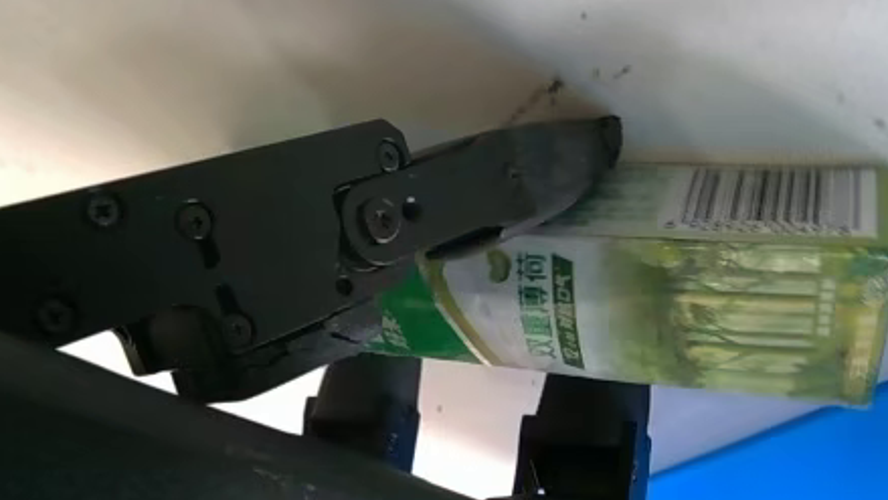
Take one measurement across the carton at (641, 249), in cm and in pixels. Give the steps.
Actual span ≈ 4.0 cm
Endpoints: (626, 382), (651, 162)
Span in the image = √((651 − 626)² + (382 − 162)²) = 221 px
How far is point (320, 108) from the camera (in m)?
0.157
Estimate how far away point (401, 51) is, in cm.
13.9
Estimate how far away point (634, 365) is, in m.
0.145
